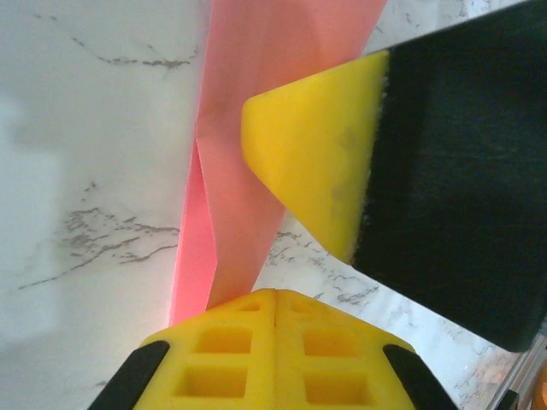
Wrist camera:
depth at the pink paper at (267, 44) ... 3.4 inches
Image vertical correction to aim the fingers at the pink paper ... up
the pink paper offset left or right of the gripper ... 0.1 inches to the left
